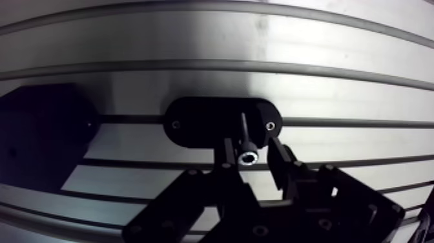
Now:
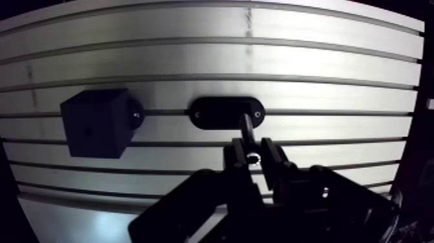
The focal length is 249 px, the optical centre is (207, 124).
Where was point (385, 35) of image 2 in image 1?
out of view
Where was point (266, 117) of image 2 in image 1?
[283, 129]
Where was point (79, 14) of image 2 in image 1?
out of view
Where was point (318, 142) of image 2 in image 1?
[350, 163]
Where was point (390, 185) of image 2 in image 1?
[420, 209]
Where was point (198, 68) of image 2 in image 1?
[180, 51]
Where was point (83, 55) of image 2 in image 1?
[20, 36]
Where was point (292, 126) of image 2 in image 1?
[319, 142]
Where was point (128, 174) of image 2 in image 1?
[87, 199]
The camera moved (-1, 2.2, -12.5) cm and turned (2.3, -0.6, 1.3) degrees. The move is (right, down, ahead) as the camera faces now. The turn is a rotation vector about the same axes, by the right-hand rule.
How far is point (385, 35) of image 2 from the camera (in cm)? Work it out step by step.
In image 1: out of view, so can't triangulate
Estimated depth ≈ 30.0 cm
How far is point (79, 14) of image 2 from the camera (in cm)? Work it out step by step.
In image 1: out of view, so can't triangulate
Estimated depth ≈ 30.0 cm
